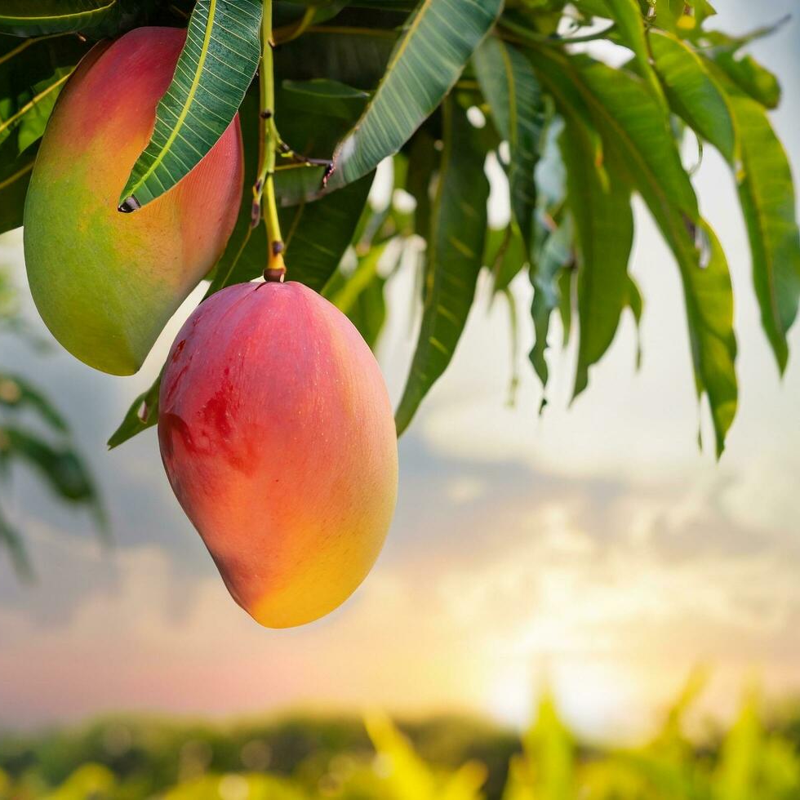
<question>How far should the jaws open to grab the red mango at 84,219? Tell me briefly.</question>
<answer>The width of the red mango at 84,219 is 6.5 centimetres.</answer>
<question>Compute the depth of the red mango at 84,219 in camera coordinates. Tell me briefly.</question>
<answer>The red mango at 84,219 sits 47.1 centimetres from the camera.</answer>
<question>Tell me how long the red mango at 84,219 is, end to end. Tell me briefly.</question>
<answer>The length of the red mango at 84,219 is about 10.6 centimetres.</answer>
